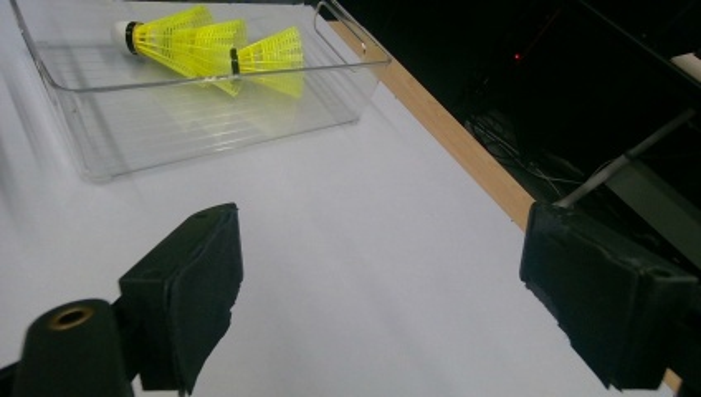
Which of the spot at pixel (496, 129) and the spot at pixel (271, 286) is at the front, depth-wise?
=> spot at pixel (271, 286)
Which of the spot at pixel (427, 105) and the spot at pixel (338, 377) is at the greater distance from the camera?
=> spot at pixel (427, 105)
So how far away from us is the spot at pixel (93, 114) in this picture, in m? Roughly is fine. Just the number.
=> 0.20
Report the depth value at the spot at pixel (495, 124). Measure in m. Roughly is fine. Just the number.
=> 1.88
